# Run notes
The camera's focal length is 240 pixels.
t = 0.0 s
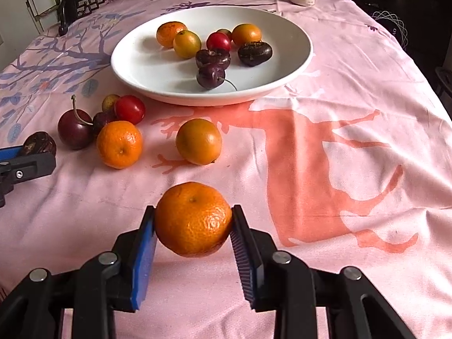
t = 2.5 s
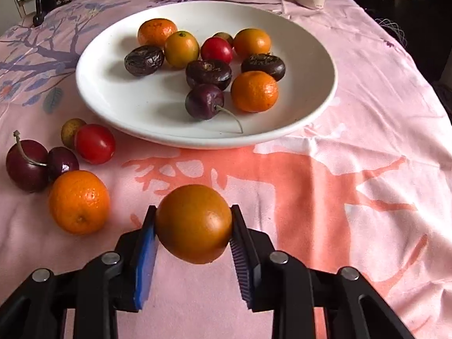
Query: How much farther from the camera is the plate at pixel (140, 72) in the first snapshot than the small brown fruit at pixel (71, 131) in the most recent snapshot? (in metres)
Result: 0.115m.
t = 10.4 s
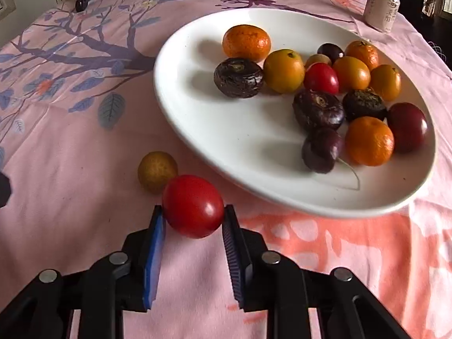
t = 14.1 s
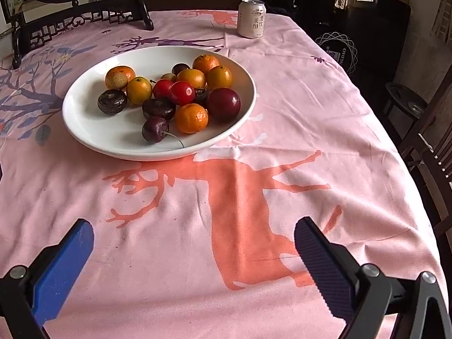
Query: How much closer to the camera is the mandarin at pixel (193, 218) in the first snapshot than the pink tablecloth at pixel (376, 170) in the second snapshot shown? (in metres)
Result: 0.056m.
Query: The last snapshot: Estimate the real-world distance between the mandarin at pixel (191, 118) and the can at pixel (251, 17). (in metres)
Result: About 0.367m.
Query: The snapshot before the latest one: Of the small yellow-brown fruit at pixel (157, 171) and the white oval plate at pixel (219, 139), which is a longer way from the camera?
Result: The white oval plate.
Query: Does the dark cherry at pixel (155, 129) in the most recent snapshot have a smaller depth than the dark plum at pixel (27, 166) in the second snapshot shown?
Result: No.
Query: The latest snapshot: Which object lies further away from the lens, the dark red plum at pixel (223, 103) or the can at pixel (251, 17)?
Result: The can.
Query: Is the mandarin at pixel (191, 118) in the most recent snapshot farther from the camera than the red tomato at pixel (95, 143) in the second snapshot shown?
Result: Yes.
